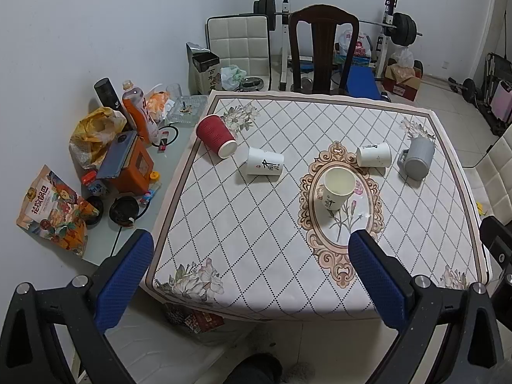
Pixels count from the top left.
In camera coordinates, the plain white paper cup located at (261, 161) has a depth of 575 millimetres.
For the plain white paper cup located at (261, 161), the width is 58 millimetres.
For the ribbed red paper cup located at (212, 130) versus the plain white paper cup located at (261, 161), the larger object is the ribbed red paper cup.
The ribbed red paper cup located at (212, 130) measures 75 millimetres across.
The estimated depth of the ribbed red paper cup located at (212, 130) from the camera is 644 millimetres.
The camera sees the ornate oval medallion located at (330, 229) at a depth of 503 millimetres.
